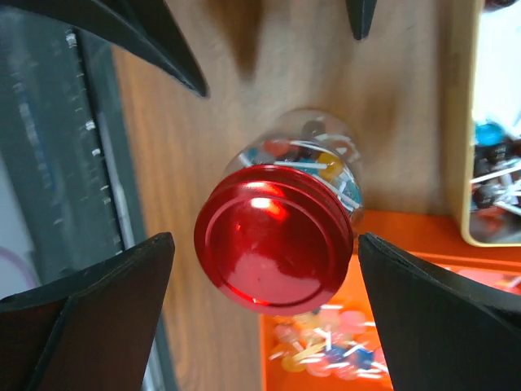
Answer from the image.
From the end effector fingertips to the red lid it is 1.0 inches.
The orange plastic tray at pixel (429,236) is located 4.5 inches from the end effector's fingertips.
